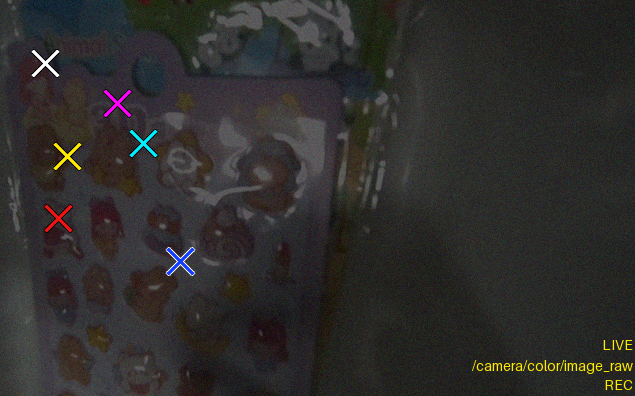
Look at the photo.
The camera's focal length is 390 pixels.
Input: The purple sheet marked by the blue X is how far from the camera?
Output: Somewhere near 9.7 centimeters.
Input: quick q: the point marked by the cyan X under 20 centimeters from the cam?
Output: yes
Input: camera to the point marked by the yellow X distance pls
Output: Looks like 8.9 centimeters.
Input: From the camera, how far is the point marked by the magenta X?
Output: 8.6 centimeters, roughly.
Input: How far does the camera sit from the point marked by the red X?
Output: 9.2 centimeters or so.
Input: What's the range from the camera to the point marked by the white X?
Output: Depth: 8.3 centimeters.
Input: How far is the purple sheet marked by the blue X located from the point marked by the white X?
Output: 5.8 centimeters or so.
